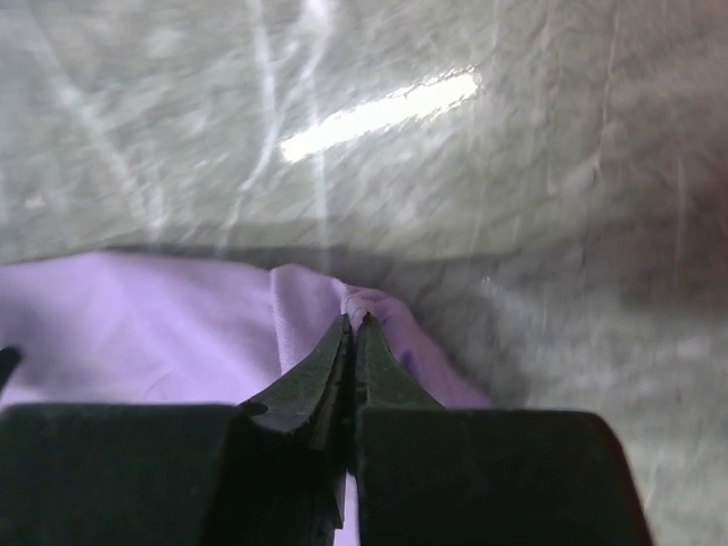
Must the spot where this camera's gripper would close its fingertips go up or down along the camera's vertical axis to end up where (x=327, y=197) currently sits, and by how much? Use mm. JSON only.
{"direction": "up", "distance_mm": 48}

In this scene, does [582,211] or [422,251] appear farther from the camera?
[422,251]

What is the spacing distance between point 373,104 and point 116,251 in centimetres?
18.7

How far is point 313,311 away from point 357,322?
6.4 cm

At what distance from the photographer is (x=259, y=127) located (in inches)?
7.16

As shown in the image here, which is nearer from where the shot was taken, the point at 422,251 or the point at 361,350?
the point at 361,350

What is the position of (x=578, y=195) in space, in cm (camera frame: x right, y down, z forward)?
(6.4, -2.4, 13.9)

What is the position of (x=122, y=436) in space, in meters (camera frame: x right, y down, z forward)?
(-0.018, 0.012, 0.033)

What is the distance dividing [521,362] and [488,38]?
11.3cm

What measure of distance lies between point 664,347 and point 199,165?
0.652 feet

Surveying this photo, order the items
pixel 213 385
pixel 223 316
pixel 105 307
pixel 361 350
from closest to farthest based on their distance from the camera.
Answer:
1. pixel 361 350
2. pixel 223 316
3. pixel 213 385
4. pixel 105 307

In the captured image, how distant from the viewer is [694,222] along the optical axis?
0.421ft

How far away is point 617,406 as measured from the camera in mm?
160

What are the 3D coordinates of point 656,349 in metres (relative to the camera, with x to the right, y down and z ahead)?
(0.094, 0.026, 0.147)

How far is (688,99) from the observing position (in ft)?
0.388

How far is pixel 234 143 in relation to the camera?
19.0 centimetres

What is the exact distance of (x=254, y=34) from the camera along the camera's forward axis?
16.7cm

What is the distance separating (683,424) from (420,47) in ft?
0.509

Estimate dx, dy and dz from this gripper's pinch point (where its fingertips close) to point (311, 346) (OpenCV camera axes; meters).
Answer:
(-0.022, 0.015, 0.049)

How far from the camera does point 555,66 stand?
129 millimetres

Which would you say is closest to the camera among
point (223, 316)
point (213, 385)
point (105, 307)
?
point (223, 316)

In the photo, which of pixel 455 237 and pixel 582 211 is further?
pixel 455 237

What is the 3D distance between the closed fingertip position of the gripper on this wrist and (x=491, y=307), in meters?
0.053

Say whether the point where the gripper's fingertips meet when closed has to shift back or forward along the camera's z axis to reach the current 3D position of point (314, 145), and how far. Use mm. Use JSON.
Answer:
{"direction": "forward", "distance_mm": 25}

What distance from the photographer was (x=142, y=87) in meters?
0.201

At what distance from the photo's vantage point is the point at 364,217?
6.94 inches

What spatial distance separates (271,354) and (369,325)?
110mm
